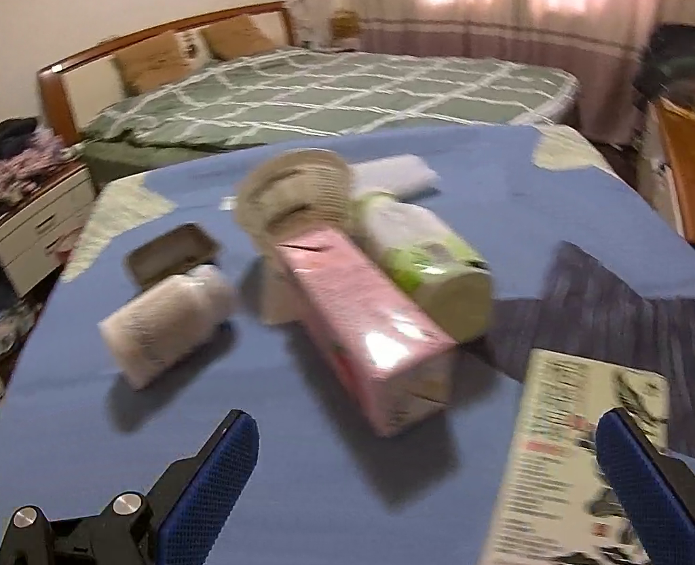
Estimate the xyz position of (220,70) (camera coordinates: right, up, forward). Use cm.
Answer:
(-76.0, 118.8, 208.3)

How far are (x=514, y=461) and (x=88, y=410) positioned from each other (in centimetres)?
25.1

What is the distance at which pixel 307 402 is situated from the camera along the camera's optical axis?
22.0 centimetres

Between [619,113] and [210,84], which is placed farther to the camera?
[619,113]

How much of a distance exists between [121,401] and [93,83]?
2.325 metres

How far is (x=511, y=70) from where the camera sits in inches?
71.19

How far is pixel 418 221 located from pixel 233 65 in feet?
7.800

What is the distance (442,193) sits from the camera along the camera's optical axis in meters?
0.384

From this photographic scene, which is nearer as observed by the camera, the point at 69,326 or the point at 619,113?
the point at 69,326

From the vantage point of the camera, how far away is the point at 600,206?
347mm

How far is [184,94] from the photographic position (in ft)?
6.042

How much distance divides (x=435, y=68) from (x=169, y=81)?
56.52 inches

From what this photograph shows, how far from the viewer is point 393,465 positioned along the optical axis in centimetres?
18.4

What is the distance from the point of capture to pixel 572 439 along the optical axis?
14.7 cm

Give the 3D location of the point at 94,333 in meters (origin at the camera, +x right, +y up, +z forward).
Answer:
(-0.204, -0.036, 0.287)

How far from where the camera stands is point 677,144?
3.310ft

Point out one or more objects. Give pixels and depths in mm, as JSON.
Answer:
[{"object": "bottle", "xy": [161, 330], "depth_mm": 227}, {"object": "pink carton", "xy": [368, 323], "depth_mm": 189}, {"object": "flat box", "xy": [569, 486], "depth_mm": 130}]

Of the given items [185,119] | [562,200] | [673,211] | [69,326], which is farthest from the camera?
[185,119]
